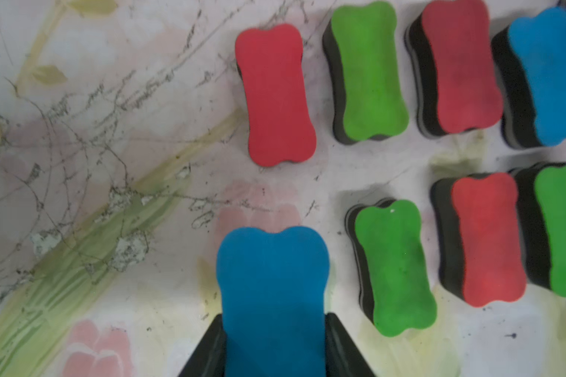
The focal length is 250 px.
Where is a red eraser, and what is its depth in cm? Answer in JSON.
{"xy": [269, 50], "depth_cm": 13.6}
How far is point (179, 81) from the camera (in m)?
0.156
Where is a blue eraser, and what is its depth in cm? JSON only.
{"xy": [271, 268], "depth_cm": 8.3}
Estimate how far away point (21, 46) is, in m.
0.153
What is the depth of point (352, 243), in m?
0.162
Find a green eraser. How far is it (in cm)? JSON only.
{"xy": [358, 40], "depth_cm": 13.8}
